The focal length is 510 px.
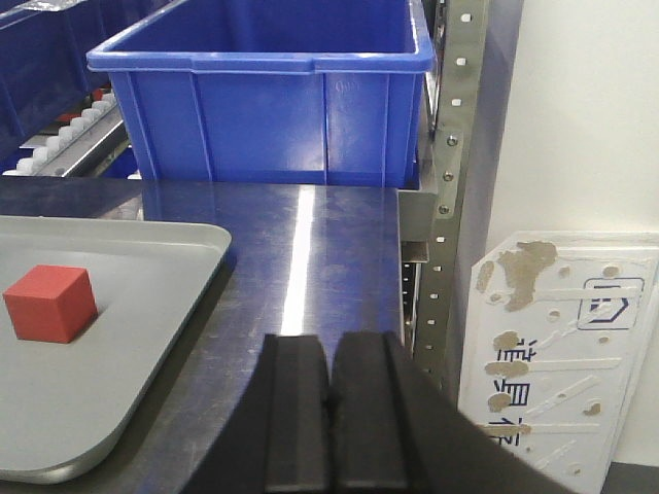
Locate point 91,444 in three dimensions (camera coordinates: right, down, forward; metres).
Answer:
(-0.120, 0.110, 0.261)

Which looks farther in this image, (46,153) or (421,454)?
(46,153)

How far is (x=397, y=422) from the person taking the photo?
8.4 cm

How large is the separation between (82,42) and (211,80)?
379 millimetres

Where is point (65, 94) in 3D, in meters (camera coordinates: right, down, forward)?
(-0.381, -0.195, 0.748)

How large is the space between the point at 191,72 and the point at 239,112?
6.1cm

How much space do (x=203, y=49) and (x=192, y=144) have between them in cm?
26.3

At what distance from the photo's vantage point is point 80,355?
0.322 metres

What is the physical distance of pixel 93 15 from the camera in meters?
0.788

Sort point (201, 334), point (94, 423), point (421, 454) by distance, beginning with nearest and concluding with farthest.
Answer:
point (421, 454) < point (94, 423) < point (201, 334)

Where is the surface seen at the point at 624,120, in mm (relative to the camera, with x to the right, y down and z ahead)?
(418, -152, 726)

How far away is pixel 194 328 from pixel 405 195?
0.307 m

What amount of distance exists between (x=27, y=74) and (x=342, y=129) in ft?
1.458

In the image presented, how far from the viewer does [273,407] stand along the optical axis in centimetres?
8.8

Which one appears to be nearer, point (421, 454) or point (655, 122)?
point (421, 454)

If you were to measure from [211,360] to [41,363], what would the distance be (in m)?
0.105

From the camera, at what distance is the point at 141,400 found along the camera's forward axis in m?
0.285

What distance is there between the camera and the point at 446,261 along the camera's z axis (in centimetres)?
75.6

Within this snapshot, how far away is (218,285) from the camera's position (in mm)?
387

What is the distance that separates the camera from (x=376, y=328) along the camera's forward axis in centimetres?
34.0

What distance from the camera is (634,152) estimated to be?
746 millimetres

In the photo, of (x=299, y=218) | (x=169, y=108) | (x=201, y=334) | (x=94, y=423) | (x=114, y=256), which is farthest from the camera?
(x=169, y=108)

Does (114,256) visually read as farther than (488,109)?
No
